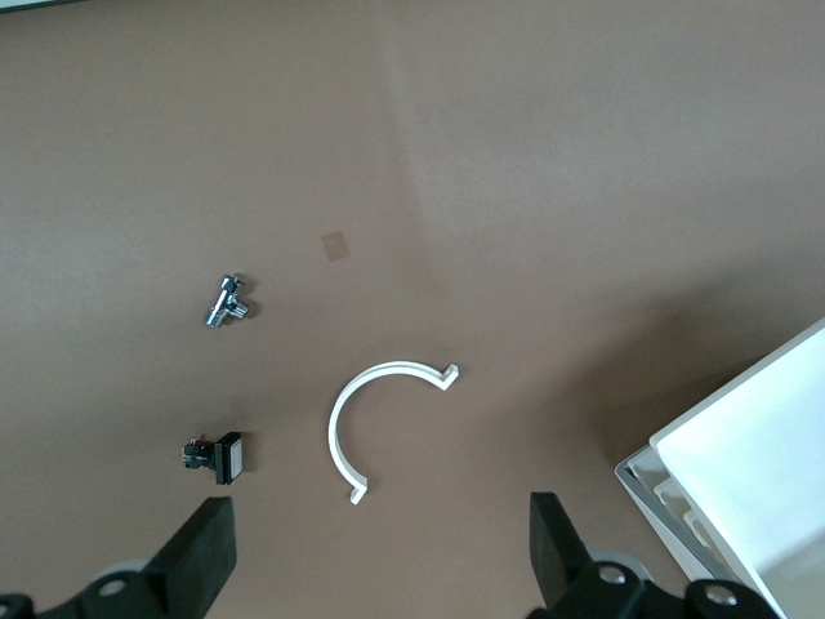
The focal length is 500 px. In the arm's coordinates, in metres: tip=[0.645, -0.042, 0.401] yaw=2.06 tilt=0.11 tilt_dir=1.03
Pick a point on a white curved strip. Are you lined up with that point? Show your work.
White curved strip: at (442, 379)
Where the gripper would land: (385, 304)
Gap right in the image ≈ 0.061 m
Gap up in the image ≈ -0.086 m
Image right, in the arm's axes = (cos(yaw), sin(yaw)) = (cos(2.06), sin(2.06)) = (-0.470, 0.883)
Image up, in the arm's axes = (-sin(yaw), cos(yaw)) = (-0.883, -0.470)
Move = gap right · image right + gap up · image up = 0.061 · (-0.470, 0.883) + (-0.086) · (-0.883, -0.470) = (0.047, 0.094) m
Target = tip + move = (0.645, -0.042) + (0.047, 0.094) = (0.692, 0.052) m
Distance to move = √(0.047² + 0.094²) = 0.105 m
Lined up (within 0.02 m)? 0.105 ≥ 0.02, so no
